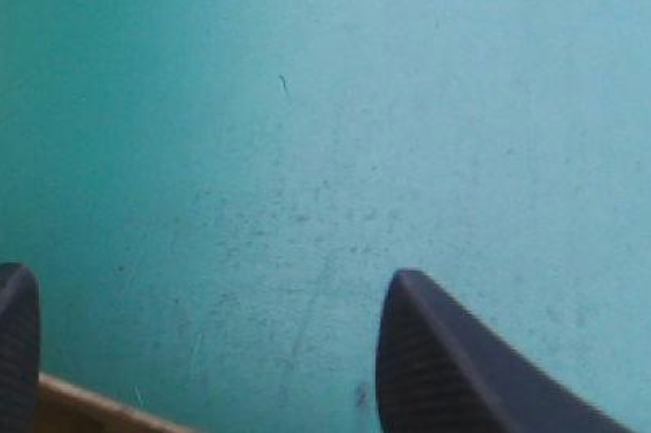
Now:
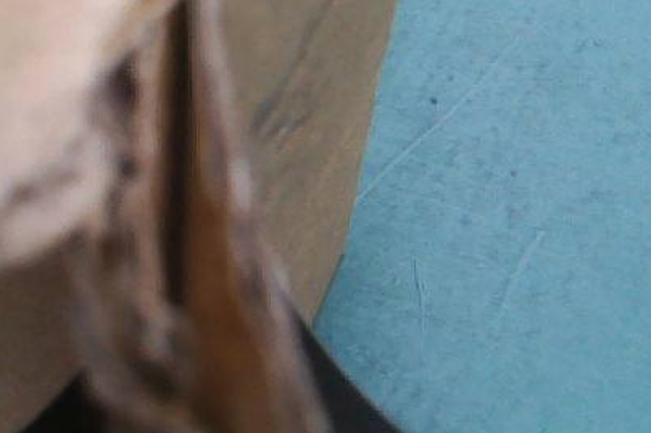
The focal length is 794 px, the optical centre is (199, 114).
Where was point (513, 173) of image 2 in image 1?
[172, 317]
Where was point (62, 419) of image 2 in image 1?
on the gripper
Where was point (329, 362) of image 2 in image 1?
on the gripper
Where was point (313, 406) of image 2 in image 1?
on the gripper
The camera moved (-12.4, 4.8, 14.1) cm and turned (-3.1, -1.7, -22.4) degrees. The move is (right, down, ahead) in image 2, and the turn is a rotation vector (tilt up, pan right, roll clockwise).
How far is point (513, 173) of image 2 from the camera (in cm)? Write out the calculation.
In image 1: (172, 317)
Lens distortion: small
Without the rotation = (172, 317) rotated by (3.1, 1.7, 22.4) degrees = (129, 252)
Parallax in x = 129 − 513 = -384 px
Pixels from centre = 129 − 199 = -70 px
Depth = (focal length × move right − pixels from centre × move ahead) / parallax = (794 × (-12.4) − (-70) × 14.1) / (-384) = (-9845.6 − (-987)) / (-384) = -8858.6 / (-384) = 23.1 cm
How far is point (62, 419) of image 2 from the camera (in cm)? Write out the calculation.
In image 1: it moves with the camera, so can't triangulate
Depth ≈ 7.8 cm
